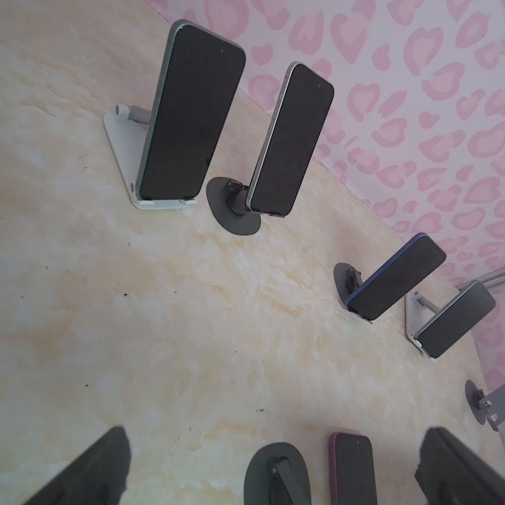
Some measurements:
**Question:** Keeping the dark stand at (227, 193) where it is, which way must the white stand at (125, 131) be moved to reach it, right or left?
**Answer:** right

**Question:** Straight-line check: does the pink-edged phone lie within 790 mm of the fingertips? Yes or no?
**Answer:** yes

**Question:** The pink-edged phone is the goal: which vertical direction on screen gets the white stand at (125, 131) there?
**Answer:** down

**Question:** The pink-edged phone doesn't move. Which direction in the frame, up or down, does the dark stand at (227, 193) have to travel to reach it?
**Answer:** down

